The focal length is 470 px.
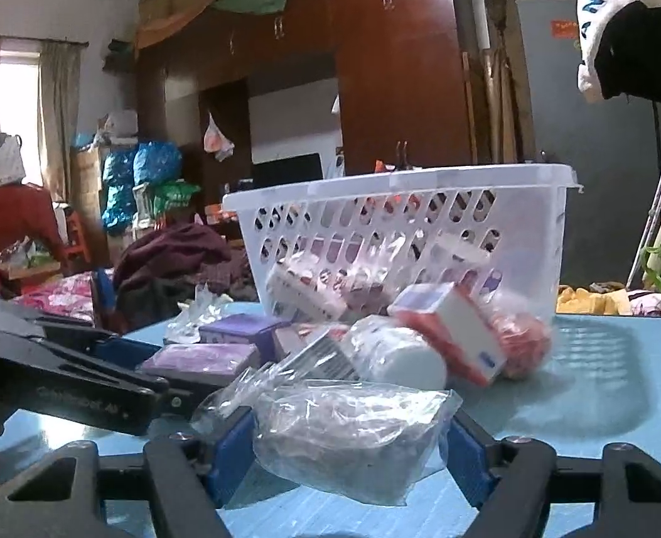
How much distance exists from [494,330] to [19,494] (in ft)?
0.759

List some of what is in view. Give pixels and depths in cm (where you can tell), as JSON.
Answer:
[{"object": "clear plastic bag", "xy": [355, 433]}, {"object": "wardrobe", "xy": [393, 75], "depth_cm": 252.6}, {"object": "white bottle", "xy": [396, 354], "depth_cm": 21.8}]

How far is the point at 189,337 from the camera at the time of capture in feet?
1.068

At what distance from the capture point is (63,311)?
1.466 m

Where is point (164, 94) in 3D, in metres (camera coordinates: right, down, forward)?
(-1.344, -1.425, 3.455)

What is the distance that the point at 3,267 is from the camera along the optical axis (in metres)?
2.461

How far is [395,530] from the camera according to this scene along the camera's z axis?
0.148m

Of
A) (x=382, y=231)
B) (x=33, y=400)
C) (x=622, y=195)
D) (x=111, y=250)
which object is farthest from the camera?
(x=111, y=250)

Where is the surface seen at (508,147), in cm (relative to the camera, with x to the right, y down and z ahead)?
(104.6, -73.8, 258.9)

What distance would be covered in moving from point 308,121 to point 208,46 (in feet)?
3.186

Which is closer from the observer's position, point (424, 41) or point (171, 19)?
point (424, 41)

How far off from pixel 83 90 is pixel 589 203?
4005mm

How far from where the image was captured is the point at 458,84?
235.5cm

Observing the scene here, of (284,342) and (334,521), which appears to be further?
(284,342)

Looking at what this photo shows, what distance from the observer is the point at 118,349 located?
0.270 m

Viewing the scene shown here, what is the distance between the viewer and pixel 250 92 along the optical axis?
3.436 m

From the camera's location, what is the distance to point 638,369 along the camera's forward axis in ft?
0.824

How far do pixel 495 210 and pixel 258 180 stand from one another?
3.287 metres
